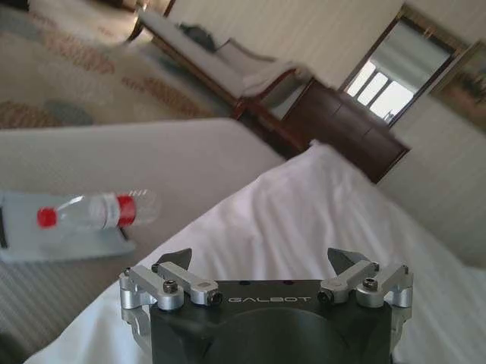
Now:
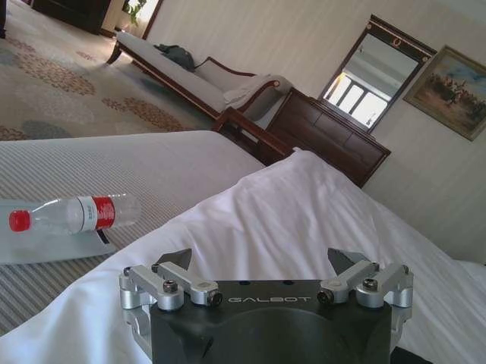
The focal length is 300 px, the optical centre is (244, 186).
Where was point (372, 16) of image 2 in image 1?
[404, 4]
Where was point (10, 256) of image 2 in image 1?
[36, 253]
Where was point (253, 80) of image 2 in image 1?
[273, 66]
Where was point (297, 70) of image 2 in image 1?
[319, 58]
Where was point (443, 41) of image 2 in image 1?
[478, 35]
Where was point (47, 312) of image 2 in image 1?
[79, 327]
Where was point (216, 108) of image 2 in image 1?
[234, 93]
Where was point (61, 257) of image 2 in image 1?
[85, 255]
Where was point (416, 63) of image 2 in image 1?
[447, 56]
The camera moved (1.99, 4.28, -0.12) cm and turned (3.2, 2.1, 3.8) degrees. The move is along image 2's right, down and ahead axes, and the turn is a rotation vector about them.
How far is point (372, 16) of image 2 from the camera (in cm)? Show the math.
Same point in image 1: (404, 4)
Lens distortion: small
With the camera's turn undone = (404, 4) rotated by (-3.2, -2.1, -3.8) degrees = (374, 20)
Shift in y = 20 - 16 = 4 px, too small to triangulate
Depth ~ 301.3 cm
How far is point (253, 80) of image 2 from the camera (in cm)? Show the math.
Same point in image 1: (273, 66)
Lens distortion: small
With the camera's turn undone = (273, 66) rotated by (-3.2, -2.1, -3.8) degrees = (254, 84)
Shift in y = 84 - 80 = 4 px, too small to triangulate
Depth ~ 314.8 cm
